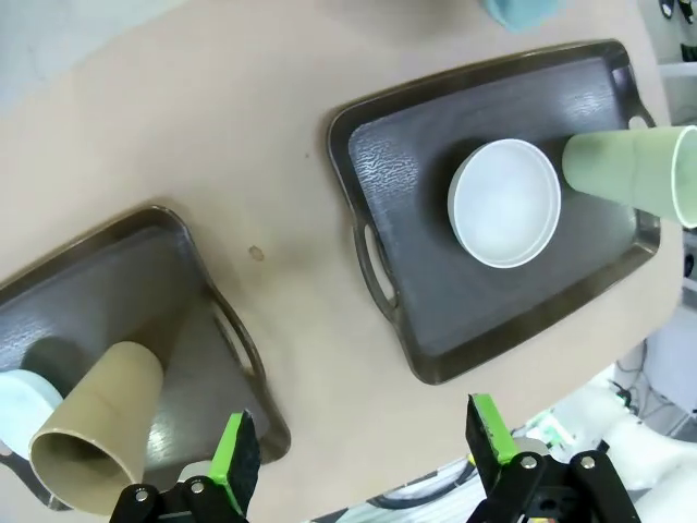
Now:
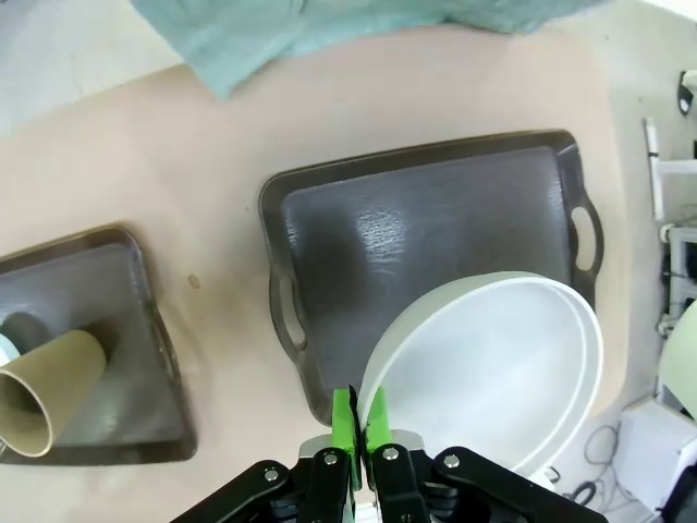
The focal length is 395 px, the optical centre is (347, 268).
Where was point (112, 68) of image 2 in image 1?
[105, 21]
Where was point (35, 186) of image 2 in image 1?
[31, 183]
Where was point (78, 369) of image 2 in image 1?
[140, 392]
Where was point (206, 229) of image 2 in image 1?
[261, 187]
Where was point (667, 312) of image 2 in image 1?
hidden
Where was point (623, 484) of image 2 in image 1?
[657, 389]
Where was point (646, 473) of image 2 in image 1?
[679, 376]
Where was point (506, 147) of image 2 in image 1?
[567, 59]
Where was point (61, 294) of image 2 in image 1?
[91, 304]
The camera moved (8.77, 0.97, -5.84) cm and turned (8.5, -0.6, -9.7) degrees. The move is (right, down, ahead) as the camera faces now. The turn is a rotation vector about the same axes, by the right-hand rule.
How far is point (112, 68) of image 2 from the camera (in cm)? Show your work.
Match in image 1: (105, 21)
Lens distortion: too large to triangulate
Estimated depth ≈ 35.5 cm
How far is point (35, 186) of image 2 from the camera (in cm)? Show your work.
Match in image 1: (31, 183)
Lens distortion: too large to triangulate
Estimated depth ≈ 35.9 cm
